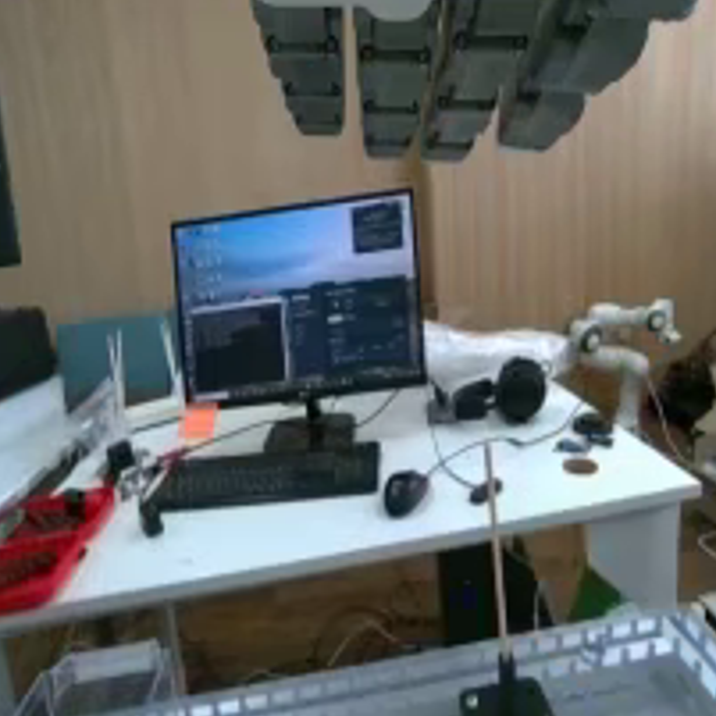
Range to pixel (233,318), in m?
1.076

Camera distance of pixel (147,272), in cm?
256.2

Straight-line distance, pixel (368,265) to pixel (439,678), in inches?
28.1

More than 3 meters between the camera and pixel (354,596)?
Nope.

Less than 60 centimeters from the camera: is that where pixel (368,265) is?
Nope.

